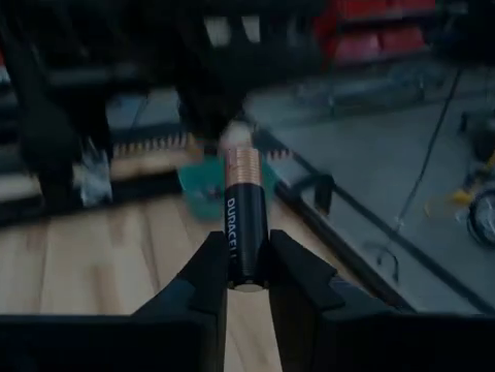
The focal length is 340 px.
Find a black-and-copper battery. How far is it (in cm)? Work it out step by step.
Position in the image: (246, 216)
Endpoints: (238, 144), (252, 291)
Size in pixels = sqrt((252 - 238)^2 + (291 - 144)^2) = 148 px
Actual size ≈ 4.9 cm
Depth = focal length * actual size / size in pixels = 340 * 4.9 / 148 = 11.3 cm
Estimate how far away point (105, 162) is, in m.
0.662
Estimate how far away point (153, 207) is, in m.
0.579
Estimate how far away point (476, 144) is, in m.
2.456
